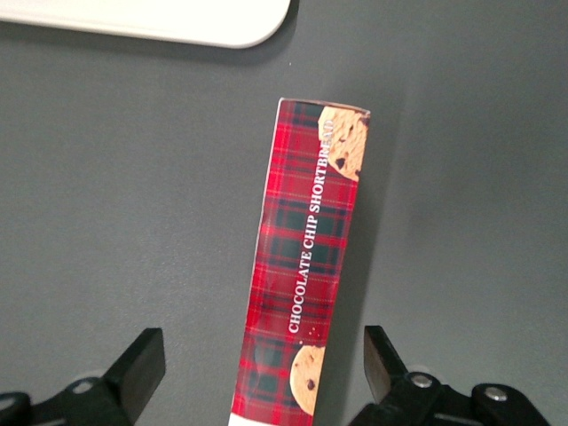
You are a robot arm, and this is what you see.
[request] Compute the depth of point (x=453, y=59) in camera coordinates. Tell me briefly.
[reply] The range from the camera to point (x=453, y=59) is 221 mm.
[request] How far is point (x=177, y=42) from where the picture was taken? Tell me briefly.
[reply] Measured from the camera, point (x=177, y=42) is 225 mm away.
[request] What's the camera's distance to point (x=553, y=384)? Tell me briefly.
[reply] The camera is separated from point (x=553, y=384) by 233 mm.
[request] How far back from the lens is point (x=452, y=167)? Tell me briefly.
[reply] Point (x=452, y=167) is at a depth of 226 mm.
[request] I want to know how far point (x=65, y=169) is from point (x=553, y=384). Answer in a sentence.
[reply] A straight line from point (x=65, y=169) to point (x=553, y=384) would be 361 mm long.
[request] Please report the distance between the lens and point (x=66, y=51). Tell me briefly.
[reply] The camera depth at point (x=66, y=51) is 226 mm.
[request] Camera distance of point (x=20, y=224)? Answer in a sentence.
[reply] Relative to the camera, point (x=20, y=224) sits at a depth of 234 mm.
